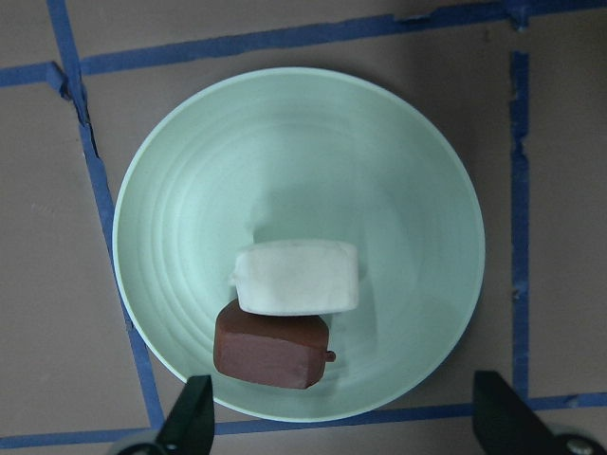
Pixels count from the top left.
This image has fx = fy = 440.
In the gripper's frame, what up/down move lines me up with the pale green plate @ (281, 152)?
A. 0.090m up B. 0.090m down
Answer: A.
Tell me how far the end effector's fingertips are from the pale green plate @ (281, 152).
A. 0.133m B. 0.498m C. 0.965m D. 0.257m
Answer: A.
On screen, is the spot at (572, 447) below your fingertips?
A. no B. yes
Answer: B.
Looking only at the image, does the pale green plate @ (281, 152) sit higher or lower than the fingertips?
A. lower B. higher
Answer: B.
